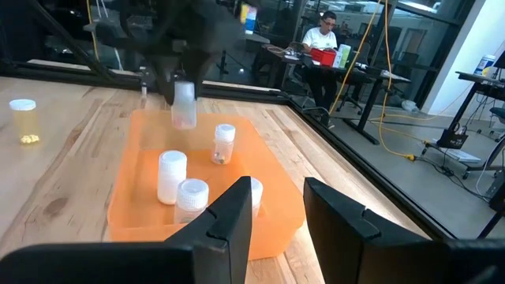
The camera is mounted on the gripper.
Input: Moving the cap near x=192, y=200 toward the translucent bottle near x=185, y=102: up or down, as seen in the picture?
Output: Up.
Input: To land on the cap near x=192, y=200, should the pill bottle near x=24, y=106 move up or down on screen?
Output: Down.
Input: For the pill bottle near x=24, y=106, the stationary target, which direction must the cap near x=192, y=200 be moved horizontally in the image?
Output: Left.
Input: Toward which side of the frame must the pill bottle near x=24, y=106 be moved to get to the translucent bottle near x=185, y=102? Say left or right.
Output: Right.
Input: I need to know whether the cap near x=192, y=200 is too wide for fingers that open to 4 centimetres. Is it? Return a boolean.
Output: False
